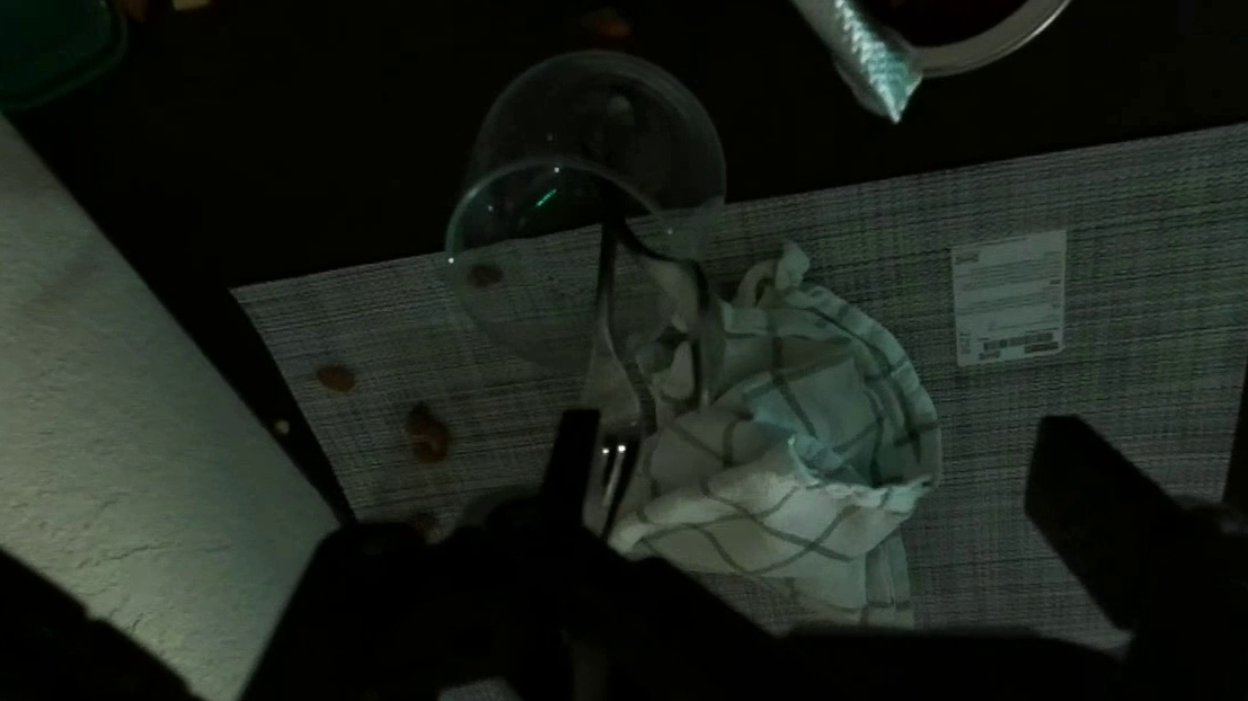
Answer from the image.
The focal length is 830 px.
How wide do my fingers need to spread to hold the white label?
a. 7.2 cm
b. 4.4 cm
b
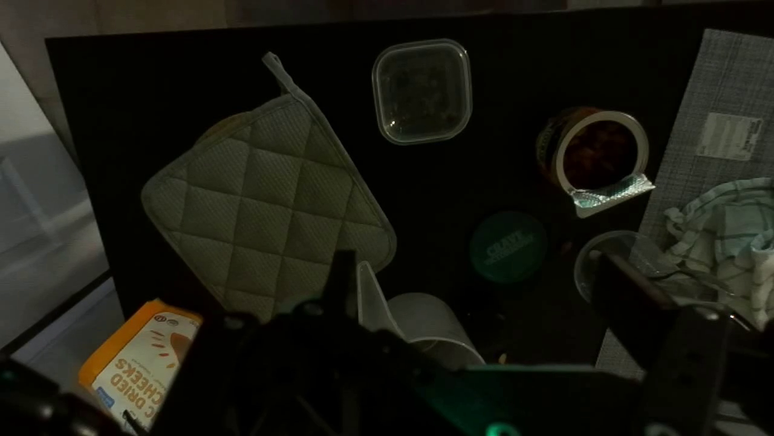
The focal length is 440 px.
How wide do my fingers need to spread to hold the green lid?
a. 8.6 cm
b. 15.4 cm
c. 27.6 cm
d. 49.4 cm
a
